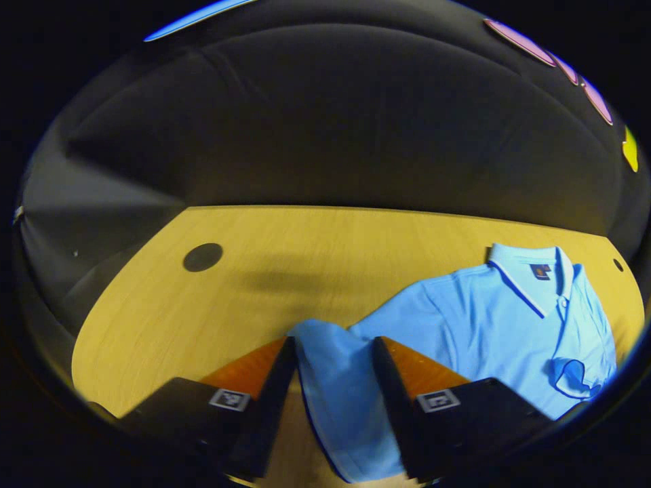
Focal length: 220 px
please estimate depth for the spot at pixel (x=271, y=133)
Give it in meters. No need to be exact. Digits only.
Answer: 0.20
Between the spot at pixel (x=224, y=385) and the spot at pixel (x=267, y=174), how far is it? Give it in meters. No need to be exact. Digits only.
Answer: 0.25
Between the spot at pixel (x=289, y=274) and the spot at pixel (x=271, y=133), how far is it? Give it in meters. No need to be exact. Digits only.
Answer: 0.17
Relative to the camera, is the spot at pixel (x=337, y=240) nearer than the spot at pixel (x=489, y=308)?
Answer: No
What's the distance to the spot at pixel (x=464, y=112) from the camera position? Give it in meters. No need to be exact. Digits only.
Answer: 0.14
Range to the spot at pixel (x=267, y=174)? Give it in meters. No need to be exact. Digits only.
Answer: 0.25
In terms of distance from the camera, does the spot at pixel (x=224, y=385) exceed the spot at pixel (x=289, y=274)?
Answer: No
